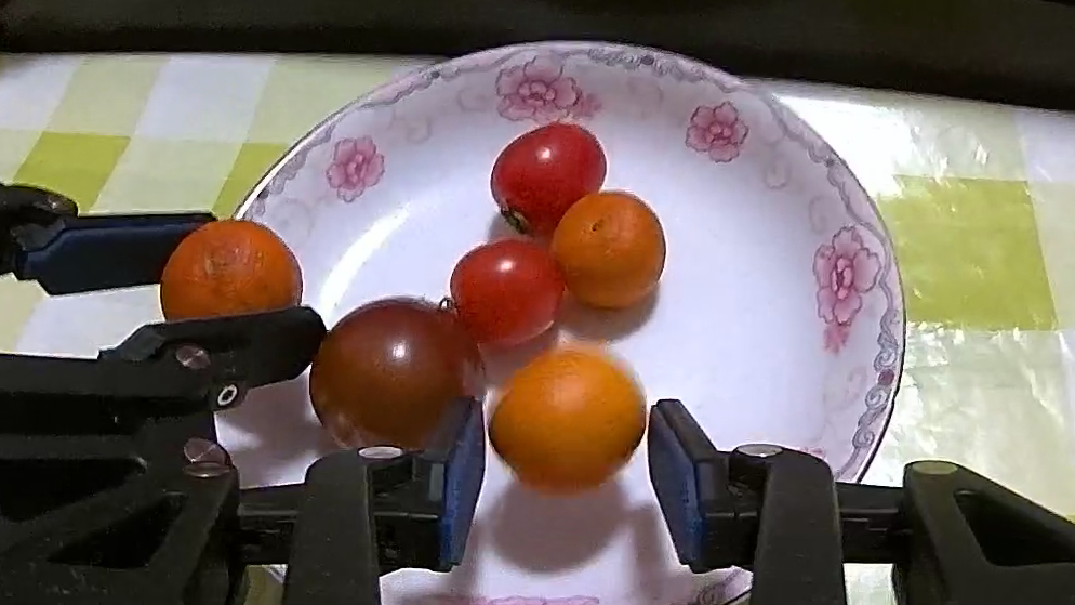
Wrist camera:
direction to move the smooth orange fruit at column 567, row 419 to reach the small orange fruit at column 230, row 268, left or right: left
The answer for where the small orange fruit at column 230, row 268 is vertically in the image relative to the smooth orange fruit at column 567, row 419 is up.
